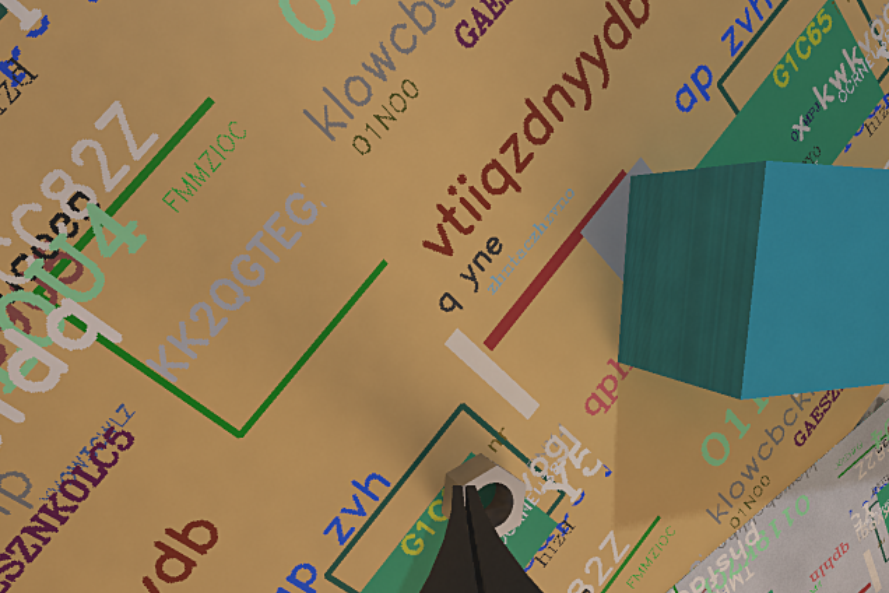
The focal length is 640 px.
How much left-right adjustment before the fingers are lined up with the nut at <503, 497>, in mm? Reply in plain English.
The arm's lateral step to align the jaws with the nut at <503, 497> is 12 millimeters to the right.
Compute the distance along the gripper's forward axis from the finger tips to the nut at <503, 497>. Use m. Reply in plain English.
In the gripper's forward direction, the gap from the tips to the nut at <503, 497> measures 0.012 meters.
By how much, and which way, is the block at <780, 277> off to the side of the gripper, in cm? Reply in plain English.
I need to move sideways to line up with the block at <780, 277>, and the move is 7.0 centimeters to the right.
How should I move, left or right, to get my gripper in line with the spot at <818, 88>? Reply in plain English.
From the hand's current position, the spot at <818, 88> is to the right.
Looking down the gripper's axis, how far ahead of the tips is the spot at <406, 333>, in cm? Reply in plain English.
The gripper's remaining advance to be level with the spot at <406, 333> is 0.6 centimeters.
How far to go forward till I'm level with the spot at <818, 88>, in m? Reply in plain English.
Counting only the direction the gripper points, the spot at <818, 88> is ahead of the jaw tips by 0.053 meters.
